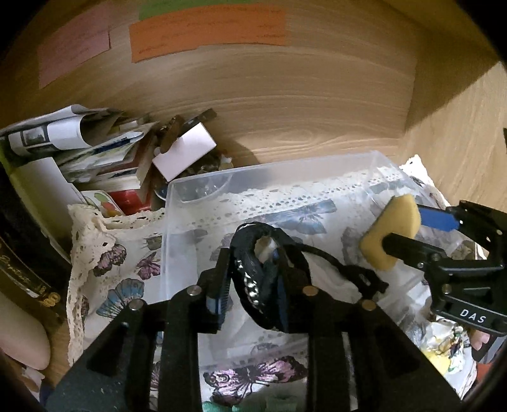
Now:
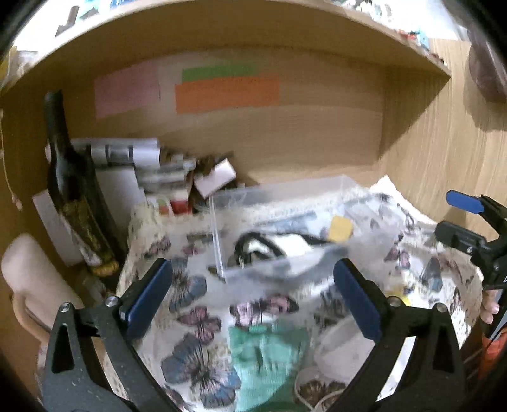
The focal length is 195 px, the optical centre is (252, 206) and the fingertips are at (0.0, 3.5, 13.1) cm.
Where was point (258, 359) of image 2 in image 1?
out of view
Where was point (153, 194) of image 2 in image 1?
[89, 186]
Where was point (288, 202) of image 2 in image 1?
[296, 185]
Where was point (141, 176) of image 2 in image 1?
[68, 163]
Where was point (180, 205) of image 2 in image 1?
[131, 198]
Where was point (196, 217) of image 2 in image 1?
[156, 214]
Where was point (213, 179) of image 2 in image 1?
[180, 154]
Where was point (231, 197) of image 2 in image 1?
[208, 181]
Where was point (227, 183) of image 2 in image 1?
[202, 158]
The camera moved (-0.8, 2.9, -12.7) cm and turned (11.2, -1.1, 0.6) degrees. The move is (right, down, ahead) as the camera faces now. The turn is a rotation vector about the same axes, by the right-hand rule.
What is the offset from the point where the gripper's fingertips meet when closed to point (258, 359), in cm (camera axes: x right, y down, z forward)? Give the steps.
Match in image 1: out of view, so can't triangulate
Depth by eye ≈ 13.5 cm
Right of the camera ≈ 0.5 cm
Down from the camera ≈ 13.7 cm
From the fingertips = (right, down, depth) − fingertips = (0.5, 13.7, 13.5) − (0.0, 3.5, 13.1) = (0.5, 10.2, 0.4) cm
If I closed now, would that point be between the fingertips? no
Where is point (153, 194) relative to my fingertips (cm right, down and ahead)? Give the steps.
Match in image 1: (89, 186)
Lens distortion: too large to triangulate
Depth by eye ≈ 27.6 cm
Right of the camera ≈ -15.4 cm
Down from the camera ≈ -1.9 cm
From the fingertips = (right, down, depth) − fingertips = (-15.4, -1.9, 27.6) − (0.0, 3.5, 13.1) = (-15.4, -5.4, 14.5) cm
If I closed now, would that point be between the fingertips? no
